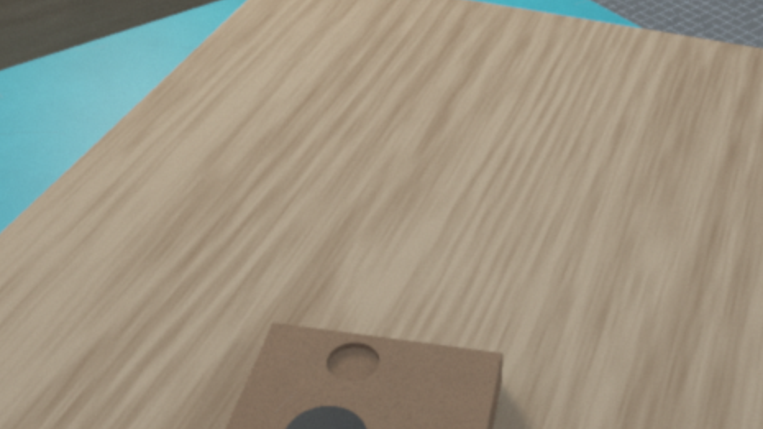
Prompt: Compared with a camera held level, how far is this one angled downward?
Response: 38°.

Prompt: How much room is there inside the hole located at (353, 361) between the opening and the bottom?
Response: 0.3 centimeters.

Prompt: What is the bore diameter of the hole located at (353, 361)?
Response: 2.1 centimeters.

